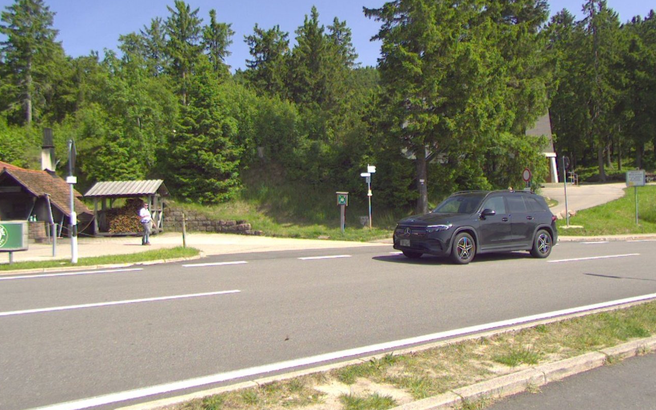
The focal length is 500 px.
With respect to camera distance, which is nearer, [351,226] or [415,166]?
[351,226]

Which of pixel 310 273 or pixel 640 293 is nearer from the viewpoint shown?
pixel 640 293

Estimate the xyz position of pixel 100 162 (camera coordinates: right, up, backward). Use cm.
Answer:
(-1364, 243, -2944)

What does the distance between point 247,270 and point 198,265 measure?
1341 millimetres

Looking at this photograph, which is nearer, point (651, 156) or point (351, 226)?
point (351, 226)

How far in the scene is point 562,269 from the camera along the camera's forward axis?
400 inches

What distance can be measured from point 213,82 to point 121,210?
9.65 m

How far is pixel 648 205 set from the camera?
2881cm

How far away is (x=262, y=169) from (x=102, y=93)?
11.6 m

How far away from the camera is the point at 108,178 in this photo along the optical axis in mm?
26860

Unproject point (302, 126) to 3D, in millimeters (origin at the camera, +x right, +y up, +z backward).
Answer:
(-1803, 5323, -35078)

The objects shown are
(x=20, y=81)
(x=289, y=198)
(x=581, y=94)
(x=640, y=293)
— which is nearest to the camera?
(x=640, y=293)

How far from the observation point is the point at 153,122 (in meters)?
34.8

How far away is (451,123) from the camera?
2369 centimetres

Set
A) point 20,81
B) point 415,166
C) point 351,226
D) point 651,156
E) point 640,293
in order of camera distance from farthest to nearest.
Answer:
1. point 651,156
2. point 20,81
3. point 415,166
4. point 351,226
5. point 640,293

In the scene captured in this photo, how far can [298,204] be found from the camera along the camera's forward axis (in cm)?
2827

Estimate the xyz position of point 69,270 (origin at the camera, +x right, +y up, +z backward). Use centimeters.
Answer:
(-484, -117, -919)

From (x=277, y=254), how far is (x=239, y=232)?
46.0 feet

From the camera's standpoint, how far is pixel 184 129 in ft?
98.1

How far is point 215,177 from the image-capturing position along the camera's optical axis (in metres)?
29.0

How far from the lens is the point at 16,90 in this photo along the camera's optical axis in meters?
55.7

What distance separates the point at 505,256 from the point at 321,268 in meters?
5.05

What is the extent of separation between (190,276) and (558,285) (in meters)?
6.13
